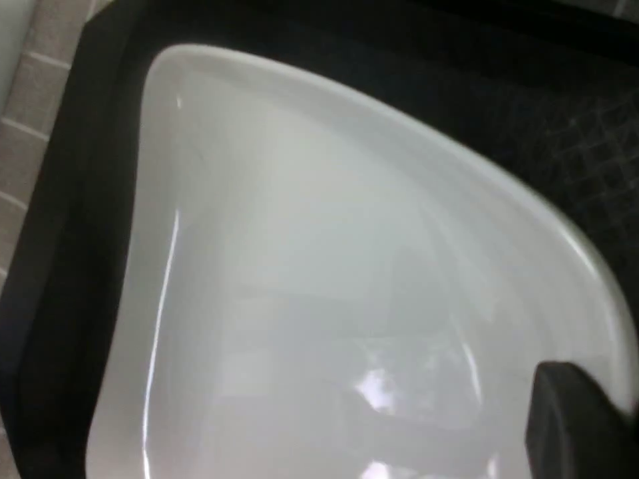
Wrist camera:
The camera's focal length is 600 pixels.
Distance of the plate seen at (299, 265) from the lens? Report lengths in cm. Return JSON.
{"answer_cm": 27.2}
Camera distance of point (134, 407)? Report lengths in cm. Return JSON.
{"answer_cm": 30.8}
Depth-wise, how much farther is point (94, 265) than point (315, 144)? Report lengths in cm. Return JSON.
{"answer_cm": 4.0}
how far is it point (134, 407) to the plate seen at (299, 265)
Report lengths in cm. Return JSON.
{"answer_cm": 11.5}
What's the range from the camera to point (143, 251)? Report lengths in cm. Return JSON.
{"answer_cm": 30.4}
Depth of point (168, 87) from the viewer? Report lengths in cm. Return JSON.
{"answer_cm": 29.0}
